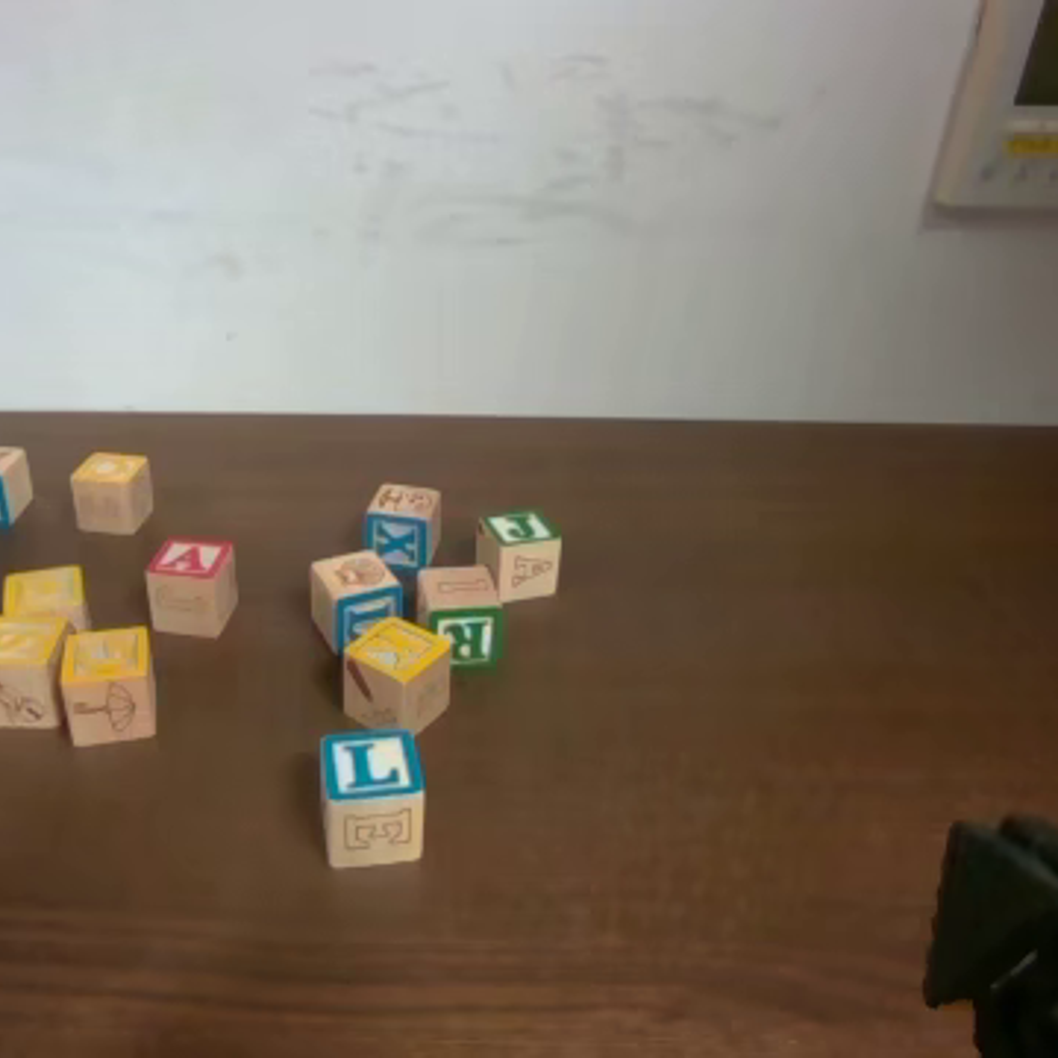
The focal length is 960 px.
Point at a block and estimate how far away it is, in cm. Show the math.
Position in the image: (374, 765)
Edges: (369, 734), (378, 863)
Apparent size = sqrt((378 - 369)^2 + (863 - 734)^2) = 129 px
True size ≈ 4.1 cm
Distance from the camera = focal length * true size / apparent size = 960 * 4.1 / 129 = 30.5 cm
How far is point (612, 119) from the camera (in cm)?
54.6
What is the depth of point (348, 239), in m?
0.579
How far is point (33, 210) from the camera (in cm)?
56.8
